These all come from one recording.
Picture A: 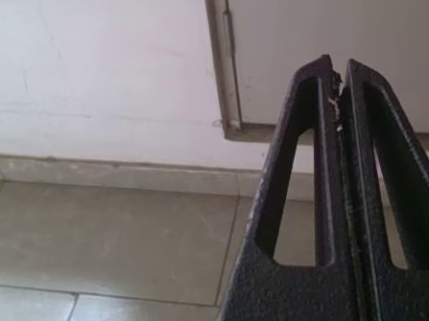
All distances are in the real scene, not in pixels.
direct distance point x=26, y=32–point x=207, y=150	0.46 m.
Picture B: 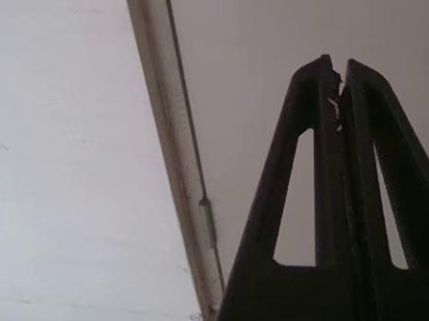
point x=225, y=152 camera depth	0.81 m.
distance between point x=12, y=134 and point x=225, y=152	0.26 m.
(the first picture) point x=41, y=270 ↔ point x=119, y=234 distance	0.18 m.
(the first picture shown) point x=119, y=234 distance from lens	1.49 m.
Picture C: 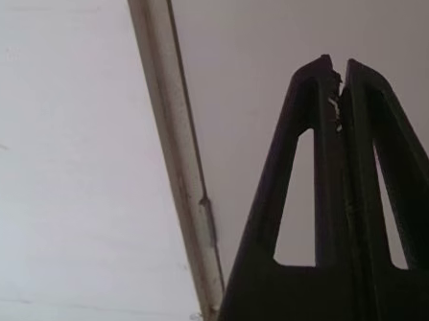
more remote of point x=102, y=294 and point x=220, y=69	Point x=102, y=294.
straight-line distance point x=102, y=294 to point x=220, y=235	0.25 m.
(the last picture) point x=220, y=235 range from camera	0.95 m.
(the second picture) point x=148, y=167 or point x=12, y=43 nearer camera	Point x=12, y=43.
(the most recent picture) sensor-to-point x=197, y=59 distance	0.70 m.
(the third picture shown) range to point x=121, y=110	0.74 m.
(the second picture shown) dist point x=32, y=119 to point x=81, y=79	0.10 m.
